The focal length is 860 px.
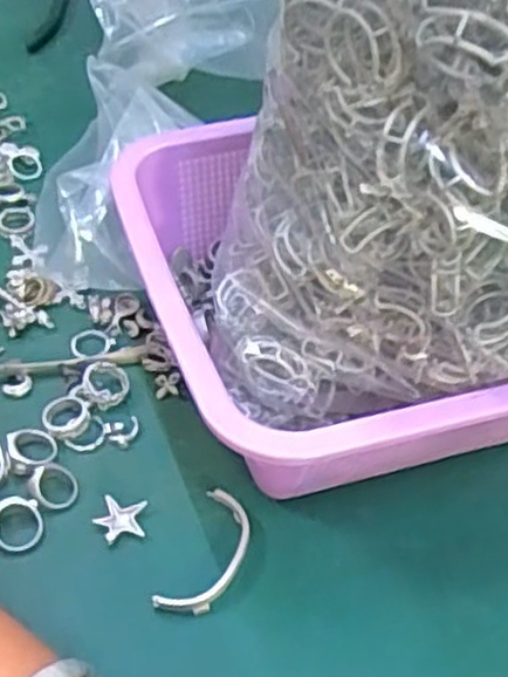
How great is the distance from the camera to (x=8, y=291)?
479mm

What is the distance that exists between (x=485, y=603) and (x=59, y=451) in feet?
0.684

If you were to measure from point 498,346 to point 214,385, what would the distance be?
109 millimetres

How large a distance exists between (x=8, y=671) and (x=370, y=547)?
18.0 cm

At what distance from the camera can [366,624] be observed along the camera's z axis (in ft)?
1.181

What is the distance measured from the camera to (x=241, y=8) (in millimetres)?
599

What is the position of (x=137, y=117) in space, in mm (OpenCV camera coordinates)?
(-66, -122, 490)

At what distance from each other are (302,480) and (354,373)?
2.04 inches

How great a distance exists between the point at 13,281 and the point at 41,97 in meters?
0.209

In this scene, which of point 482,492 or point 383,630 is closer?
point 383,630

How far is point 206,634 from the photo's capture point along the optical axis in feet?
1.146

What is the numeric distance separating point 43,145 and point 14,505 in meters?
0.289

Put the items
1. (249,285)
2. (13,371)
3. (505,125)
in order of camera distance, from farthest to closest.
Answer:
1. (13,371)
2. (249,285)
3. (505,125)

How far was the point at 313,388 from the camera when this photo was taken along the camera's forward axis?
37.1 cm

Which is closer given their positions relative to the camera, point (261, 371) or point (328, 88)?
point (328, 88)

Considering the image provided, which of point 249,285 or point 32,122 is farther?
point 32,122

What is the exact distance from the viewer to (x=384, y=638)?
0.357 metres

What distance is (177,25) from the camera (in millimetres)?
597

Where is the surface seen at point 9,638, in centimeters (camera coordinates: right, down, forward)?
(-8.4, 10.3, 28.1)

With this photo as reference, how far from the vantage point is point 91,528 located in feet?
1.244

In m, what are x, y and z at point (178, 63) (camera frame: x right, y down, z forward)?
(-0.053, -0.187, 0.611)

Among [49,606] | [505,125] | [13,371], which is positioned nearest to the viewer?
[505,125]

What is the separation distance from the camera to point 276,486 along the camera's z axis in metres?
0.375
